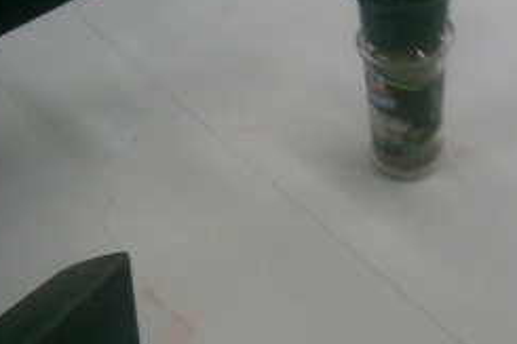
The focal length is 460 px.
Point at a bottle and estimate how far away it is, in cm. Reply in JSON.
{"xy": [406, 34], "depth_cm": 18.4}
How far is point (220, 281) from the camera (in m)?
0.24
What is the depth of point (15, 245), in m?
0.28
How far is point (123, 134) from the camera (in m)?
0.32
